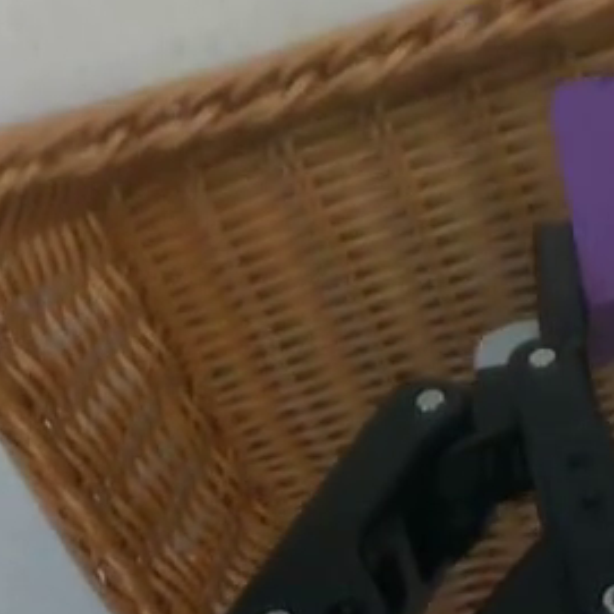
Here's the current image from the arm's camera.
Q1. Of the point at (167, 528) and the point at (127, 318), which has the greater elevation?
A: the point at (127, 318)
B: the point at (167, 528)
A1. B: the point at (167, 528)

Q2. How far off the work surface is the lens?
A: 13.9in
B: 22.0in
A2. A: 13.9in

